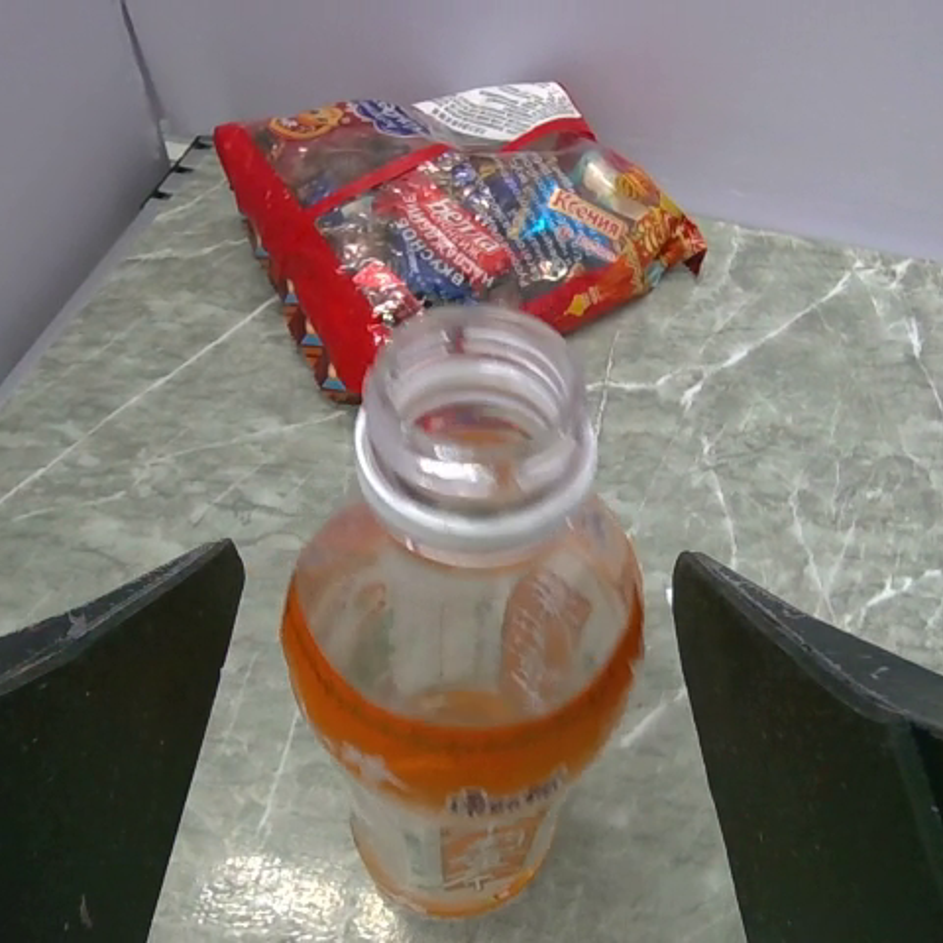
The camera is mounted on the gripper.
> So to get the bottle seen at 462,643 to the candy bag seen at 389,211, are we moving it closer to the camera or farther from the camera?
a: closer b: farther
b
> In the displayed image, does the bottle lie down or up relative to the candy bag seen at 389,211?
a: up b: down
b
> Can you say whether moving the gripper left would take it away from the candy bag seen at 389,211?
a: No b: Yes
a
